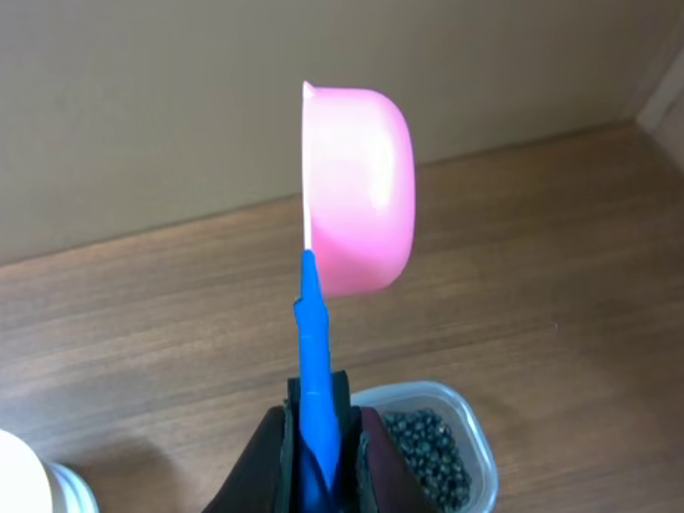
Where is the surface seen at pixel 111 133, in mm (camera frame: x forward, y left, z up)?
(468, 231, 123)

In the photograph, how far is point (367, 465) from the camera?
70mm

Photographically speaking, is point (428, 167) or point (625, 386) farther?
point (428, 167)

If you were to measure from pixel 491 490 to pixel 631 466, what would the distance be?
16.6cm

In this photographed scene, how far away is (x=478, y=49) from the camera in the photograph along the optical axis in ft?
1.680

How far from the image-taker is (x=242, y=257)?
1.868ft

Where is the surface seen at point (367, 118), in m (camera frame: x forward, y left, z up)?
(0.138, -0.007, 0.040)

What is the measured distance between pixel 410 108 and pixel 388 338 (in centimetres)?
26.3

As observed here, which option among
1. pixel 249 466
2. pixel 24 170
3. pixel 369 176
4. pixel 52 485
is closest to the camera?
pixel 249 466

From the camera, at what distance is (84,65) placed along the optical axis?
405mm

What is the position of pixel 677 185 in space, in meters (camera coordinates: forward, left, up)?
(0.618, -0.427, 0.091)

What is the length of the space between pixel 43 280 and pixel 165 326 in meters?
0.174

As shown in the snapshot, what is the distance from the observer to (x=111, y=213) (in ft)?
1.827

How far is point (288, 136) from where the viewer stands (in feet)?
1.764

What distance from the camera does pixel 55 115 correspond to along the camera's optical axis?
434mm

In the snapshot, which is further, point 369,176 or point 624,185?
point 624,185

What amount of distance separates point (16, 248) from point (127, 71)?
28.9 centimetres

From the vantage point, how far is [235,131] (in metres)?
0.511

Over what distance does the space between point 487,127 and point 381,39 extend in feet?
0.710

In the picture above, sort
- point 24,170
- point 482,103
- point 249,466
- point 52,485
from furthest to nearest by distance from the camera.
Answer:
1. point 482,103
2. point 24,170
3. point 52,485
4. point 249,466

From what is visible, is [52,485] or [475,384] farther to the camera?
[475,384]

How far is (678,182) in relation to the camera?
62.1 cm

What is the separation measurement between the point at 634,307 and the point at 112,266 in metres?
0.596
